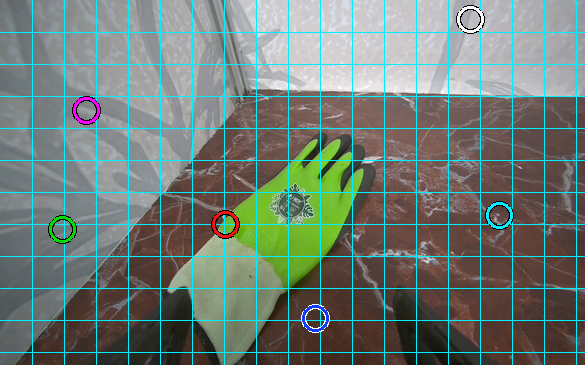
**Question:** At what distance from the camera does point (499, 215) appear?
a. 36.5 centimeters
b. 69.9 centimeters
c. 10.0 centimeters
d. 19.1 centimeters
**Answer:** d. 19.1 centimeters

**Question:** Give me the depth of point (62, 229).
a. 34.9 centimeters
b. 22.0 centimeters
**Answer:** b. 22.0 centimeters

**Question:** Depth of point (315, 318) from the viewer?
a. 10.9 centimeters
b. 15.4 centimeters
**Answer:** b. 15.4 centimeters

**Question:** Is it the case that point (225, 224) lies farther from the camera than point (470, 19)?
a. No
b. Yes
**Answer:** a. No

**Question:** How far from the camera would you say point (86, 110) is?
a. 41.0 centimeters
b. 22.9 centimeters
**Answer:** b. 22.9 centimeters

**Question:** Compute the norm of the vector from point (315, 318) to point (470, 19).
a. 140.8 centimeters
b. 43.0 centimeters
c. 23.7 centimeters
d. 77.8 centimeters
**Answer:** b. 43.0 centimeters

